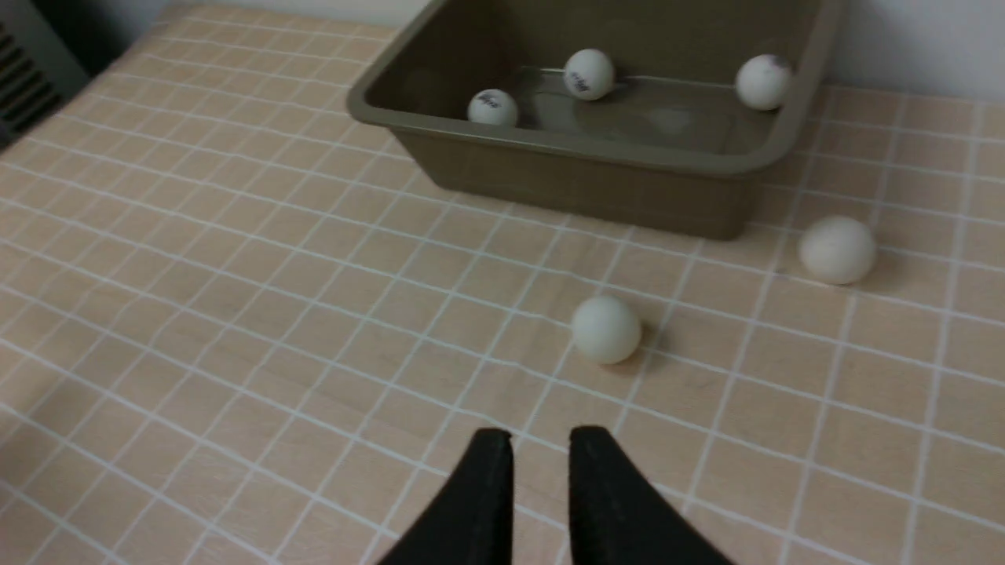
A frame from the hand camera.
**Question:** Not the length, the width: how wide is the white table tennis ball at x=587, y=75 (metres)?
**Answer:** 0.04 metres

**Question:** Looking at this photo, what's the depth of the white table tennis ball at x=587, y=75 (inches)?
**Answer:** 23 inches

